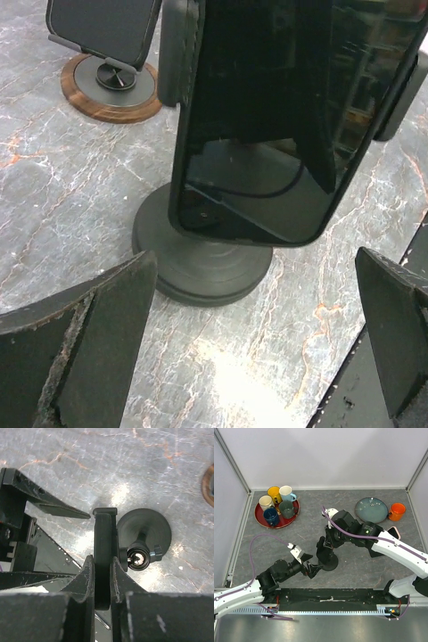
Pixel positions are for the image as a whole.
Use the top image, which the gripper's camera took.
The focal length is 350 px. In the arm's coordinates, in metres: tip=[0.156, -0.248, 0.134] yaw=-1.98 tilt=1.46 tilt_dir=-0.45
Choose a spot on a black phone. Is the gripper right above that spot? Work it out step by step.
Black phone: at (264, 134)
Spot straight below the gripper: (200, 333)
Offset right in the picture ≈ -0.009 m, after correcting for the viewing angle (in raw pixels, the point is right of the landing spot)
Offset up in the picture ≈ 0.034 m
Picture right, in the arm's axes = (cos(yaw), sin(yaw)) = (cos(-1.98), sin(-1.98)) = (-0.398, -0.917)
Picture up, in the arm's axes = (-sin(yaw), cos(yaw)) = (0.917, -0.398)
Move = offset right * picture right + offset up * picture up = -0.009 * (-0.398, -0.917) + 0.034 * (0.917, -0.398) = (0.035, -0.005) m
Goal = tip + move = (0.156, -0.248) + (0.035, -0.005) = (0.191, -0.253) m
Distance to move = sqrt(0.035^2 + (-0.005)^2) = 0.035 m
Lined up (within 0.02 m)? 0.035 >= 0.02, so no
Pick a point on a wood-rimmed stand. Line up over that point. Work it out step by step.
Wood-rimmed stand: at (104, 84)
Spot straight below the gripper: (200, 333)
Offset right in the picture ≈ -0.110 m
Offset up in the picture ≈ 0.209 m
Picture right, in the arm's axes = (cos(yaw), sin(yaw)) = (cos(-1.98), sin(-1.98)) = (-0.398, -0.917)
Picture up, in the arm's axes = (-sin(yaw), cos(yaw)) = (0.917, -0.398)
Move = offset right * picture right + offset up * picture up = -0.110 * (-0.398, -0.917) + 0.209 * (0.917, -0.398) = (0.235, 0.018) m
Goal = tip + move = (0.156, -0.248) + (0.235, 0.018) = (0.391, -0.230) m
Distance to move = sqrt(0.235^2 + 0.018^2) = 0.236 m
Lined up already (within 0.02 m)? 0.236 >= 0.02, so no
